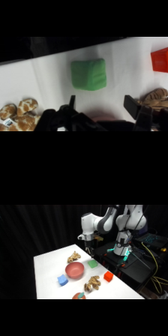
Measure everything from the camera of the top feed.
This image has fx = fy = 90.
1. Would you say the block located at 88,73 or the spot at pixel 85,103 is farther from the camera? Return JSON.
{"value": "spot at pixel 85,103"}
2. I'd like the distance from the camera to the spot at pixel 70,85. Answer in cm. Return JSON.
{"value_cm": 27.1}
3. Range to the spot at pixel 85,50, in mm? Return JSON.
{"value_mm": 251}
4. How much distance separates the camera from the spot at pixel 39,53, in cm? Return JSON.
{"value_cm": 103.2}
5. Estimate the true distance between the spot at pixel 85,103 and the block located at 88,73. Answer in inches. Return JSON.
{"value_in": 4.1}
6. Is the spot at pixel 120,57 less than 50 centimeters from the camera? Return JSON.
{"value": true}
